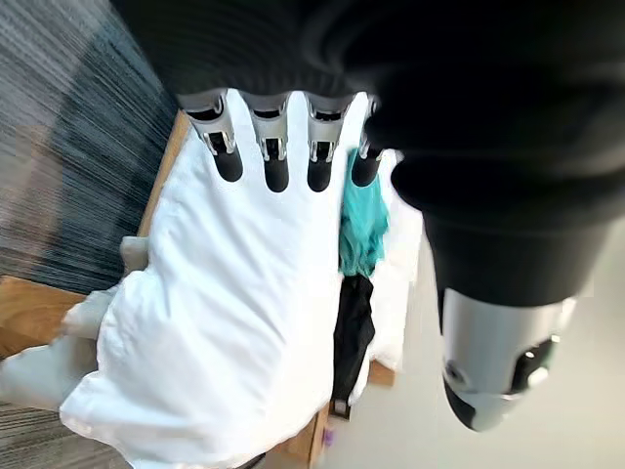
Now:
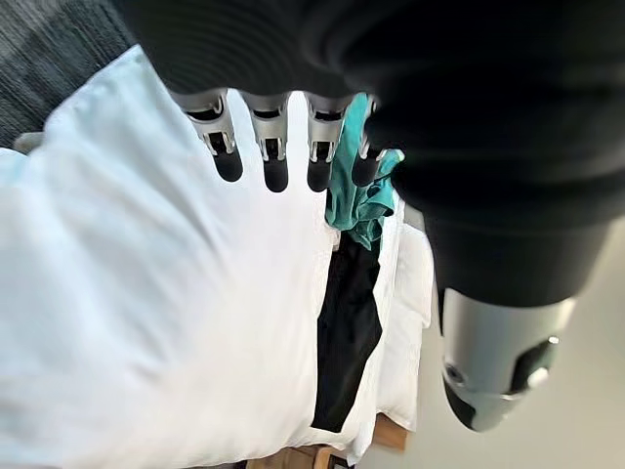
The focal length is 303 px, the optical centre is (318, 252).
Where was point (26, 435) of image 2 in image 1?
[199, 448]
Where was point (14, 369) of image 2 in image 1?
[187, 416]
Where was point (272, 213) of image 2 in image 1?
[312, 297]
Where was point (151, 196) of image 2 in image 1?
[242, 304]
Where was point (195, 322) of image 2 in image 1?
[276, 379]
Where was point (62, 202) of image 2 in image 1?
[191, 314]
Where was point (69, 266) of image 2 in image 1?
[206, 356]
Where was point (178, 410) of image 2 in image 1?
[270, 425]
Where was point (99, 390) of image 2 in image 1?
[234, 422]
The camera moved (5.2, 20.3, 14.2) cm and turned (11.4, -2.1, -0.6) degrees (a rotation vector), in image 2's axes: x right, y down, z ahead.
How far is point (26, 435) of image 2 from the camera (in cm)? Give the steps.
Match in image 1: (199, 448)
Lens distortion: small
With the camera's turn undone = (199, 448) rotated by (-11.4, 2.1, 0.6) degrees = (190, 542)
Shift in x = 190 − 26 = 164 px
Pixels from centre = 190 − 318 = -128 px
Depth = (focal length × move right − pixels from centre × move ahead) / shift = (303 × 5.2 − (-128) × 14.2) / 164 = (1575.6 − (-1817.6)) / 164 = 3393.2 / 164 = 20.7 cm
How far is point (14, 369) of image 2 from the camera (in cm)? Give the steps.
Match in image 1: (187, 416)
Lens distortion: small
With the camera's turn undone = (187, 416) rotated by (-11.4, 2.1, 0.6) degrees = (180, 499)
Shift in x = 180 − 14 = 166 px
Pixels from centre = 180 − 318 = -138 px
Depth = (focal length × move right − pixels from centre × move ahead) / shift = (303 × 5.2 − (-138) × 14.2) / 166 = (1575.6 − (-1959.6)) / 166 = 3535.2 / 166 = 21.3 cm
